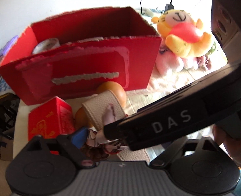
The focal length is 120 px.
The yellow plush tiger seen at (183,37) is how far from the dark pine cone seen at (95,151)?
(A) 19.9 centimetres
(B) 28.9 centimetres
(B) 28.9 centimetres
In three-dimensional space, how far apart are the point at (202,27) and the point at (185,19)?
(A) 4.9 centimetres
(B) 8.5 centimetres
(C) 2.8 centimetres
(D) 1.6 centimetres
(A) 4.9 centimetres
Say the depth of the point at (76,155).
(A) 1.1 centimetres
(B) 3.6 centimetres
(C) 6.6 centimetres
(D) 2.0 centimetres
(C) 6.6 centimetres
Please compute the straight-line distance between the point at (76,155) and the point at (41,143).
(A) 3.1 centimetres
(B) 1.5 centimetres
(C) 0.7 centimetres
(A) 3.1 centimetres
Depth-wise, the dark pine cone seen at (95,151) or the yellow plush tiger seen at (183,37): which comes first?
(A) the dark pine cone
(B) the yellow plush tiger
(A) the dark pine cone
